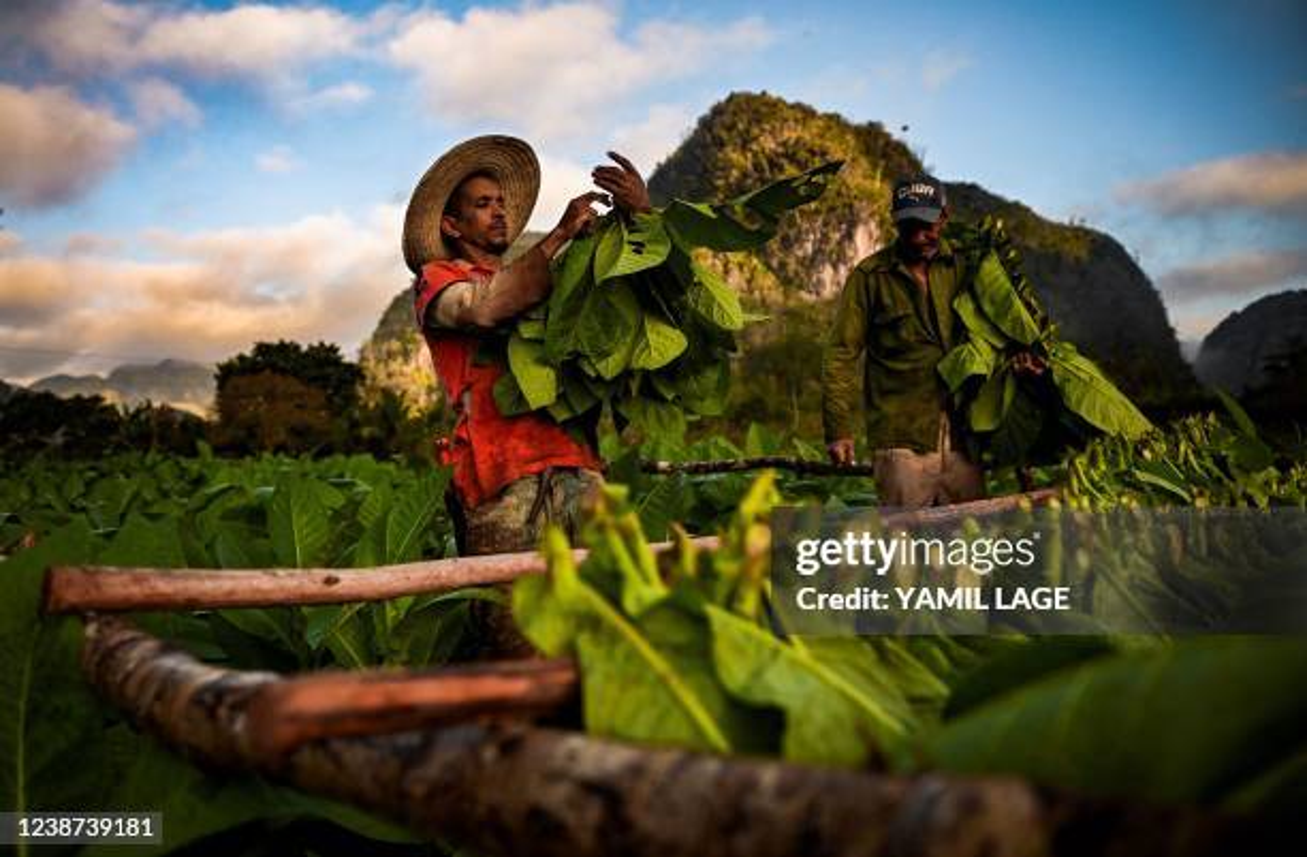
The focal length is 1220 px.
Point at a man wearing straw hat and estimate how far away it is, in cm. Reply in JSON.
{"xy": [485, 302], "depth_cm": 277.6}
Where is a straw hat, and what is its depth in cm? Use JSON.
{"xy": [449, 178], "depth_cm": 335.3}
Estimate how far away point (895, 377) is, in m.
4.28
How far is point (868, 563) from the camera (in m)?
1.43
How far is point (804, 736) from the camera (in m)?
1.18
